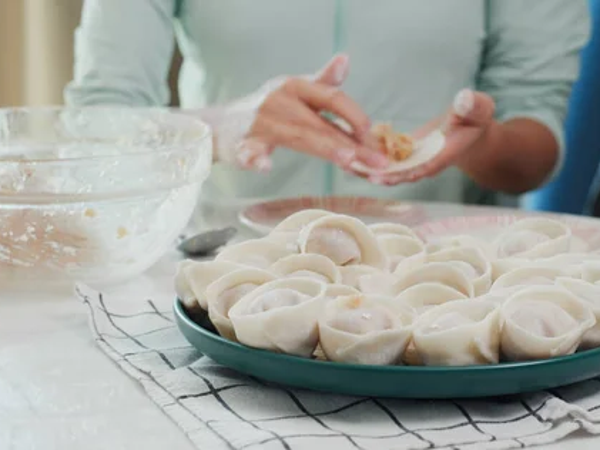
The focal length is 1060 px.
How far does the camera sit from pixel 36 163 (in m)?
0.88

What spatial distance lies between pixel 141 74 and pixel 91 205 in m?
0.79

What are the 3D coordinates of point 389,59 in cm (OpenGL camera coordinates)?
(15, 27, -173)

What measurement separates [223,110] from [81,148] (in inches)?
13.5

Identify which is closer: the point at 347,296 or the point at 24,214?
the point at 347,296

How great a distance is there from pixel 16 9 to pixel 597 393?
164 cm

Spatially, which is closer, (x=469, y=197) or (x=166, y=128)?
(x=166, y=128)

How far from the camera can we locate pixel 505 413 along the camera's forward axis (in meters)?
0.65

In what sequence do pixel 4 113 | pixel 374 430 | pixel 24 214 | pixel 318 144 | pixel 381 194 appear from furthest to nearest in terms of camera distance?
pixel 381 194 > pixel 318 144 > pixel 4 113 > pixel 24 214 > pixel 374 430

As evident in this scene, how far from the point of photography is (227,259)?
776 mm

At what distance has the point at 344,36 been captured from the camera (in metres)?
1.74

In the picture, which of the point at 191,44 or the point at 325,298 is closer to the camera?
the point at 325,298

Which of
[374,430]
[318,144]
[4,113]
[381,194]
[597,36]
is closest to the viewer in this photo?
[374,430]

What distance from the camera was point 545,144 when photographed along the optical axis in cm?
169

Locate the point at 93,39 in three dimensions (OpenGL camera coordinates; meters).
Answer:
(-0.33, 0.29, -1.66)

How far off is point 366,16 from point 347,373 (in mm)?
1186

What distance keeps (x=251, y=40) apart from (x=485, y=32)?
41 centimetres

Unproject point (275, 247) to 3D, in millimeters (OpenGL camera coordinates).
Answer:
(-18, -16, -788)

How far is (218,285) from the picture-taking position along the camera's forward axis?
71cm

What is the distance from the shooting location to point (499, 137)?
163cm

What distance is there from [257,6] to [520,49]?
1.46 feet

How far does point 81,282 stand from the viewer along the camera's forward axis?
0.94 metres

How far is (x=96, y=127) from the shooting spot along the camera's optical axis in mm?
1156
